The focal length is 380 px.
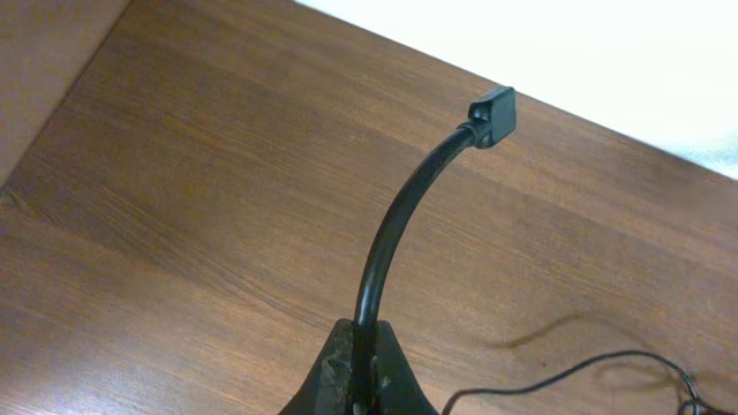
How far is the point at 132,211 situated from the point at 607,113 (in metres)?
0.658

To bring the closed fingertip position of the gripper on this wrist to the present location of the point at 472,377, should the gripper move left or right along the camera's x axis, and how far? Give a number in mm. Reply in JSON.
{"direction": "right", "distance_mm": 126}

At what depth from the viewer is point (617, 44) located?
427 mm

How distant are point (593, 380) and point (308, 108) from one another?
0.516 m

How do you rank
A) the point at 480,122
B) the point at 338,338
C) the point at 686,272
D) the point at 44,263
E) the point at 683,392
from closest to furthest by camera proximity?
the point at 338,338, the point at 480,122, the point at 44,263, the point at 683,392, the point at 686,272

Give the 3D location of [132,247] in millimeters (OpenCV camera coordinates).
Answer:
(-293, 48, 457)

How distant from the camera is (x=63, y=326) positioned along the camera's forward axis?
1.409ft

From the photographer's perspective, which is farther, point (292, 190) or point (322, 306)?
point (292, 190)

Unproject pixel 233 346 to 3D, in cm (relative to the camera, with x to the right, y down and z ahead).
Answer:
(-16.2, 16.4, 44.0)

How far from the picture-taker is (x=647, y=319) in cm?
49.3

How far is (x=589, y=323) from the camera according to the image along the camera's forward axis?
48.5 cm

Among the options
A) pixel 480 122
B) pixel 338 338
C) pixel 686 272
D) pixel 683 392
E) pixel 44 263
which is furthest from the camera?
pixel 686 272

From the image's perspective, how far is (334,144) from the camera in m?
0.513

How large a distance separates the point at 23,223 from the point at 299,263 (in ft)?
1.111

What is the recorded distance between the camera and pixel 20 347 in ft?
1.379

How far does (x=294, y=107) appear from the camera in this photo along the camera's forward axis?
52.1 cm

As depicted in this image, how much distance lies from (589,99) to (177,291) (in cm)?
60.2

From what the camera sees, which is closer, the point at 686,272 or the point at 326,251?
the point at 326,251

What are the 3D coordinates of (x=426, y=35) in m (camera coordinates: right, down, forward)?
(0.079, -0.245, 0.529)

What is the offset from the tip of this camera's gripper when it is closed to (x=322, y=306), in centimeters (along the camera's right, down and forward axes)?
(-5.8, 8.7, 36.5)

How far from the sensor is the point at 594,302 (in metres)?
0.492

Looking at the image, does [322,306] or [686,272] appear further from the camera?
[686,272]

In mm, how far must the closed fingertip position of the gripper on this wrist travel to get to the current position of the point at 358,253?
386

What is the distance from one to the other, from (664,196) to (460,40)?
1.223 ft

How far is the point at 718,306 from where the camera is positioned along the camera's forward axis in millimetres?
507

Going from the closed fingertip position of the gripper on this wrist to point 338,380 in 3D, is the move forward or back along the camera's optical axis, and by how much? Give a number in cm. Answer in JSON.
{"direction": "back", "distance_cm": 3.0}

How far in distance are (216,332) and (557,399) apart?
0.424 meters
